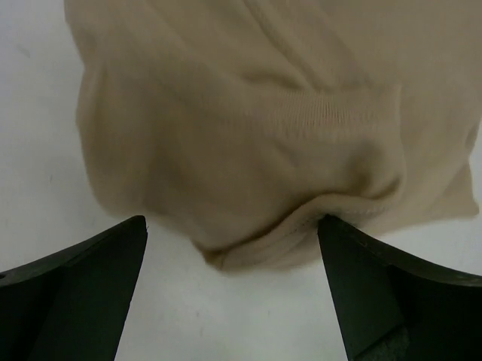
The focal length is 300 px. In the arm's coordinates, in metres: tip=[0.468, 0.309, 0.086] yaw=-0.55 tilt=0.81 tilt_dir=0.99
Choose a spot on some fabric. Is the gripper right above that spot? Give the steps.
Fabric: at (239, 120)
Where the gripper would land: (232, 216)
Gap right in the image ≈ 0.005 m
Gap up in the image ≈ 0.050 m
Image right, in the arm's axes = (cos(yaw), sin(yaw)) = (cos(-0.55), sin(-0.55)) = (0.853, -0.523)
Image up, in the arm's axes = (-sin(yaw), cos(yaw)) = (0.523, 0.853)
Move = gap right × image right + gap up × image up = 0.005 × (0.853, -0.523) + 0.050 × (0.523, 0.853) = (0.030, 0.040) m
Goal = tip + move = (0.468, 0.309) + (0.030, 0.040) = (0.498, 0.349) m
Distance to move = √(0.030² + 0.040²) = 0.050 m
Lined up (within 0.02 m)? 0.050 ≥ 0.02, so no
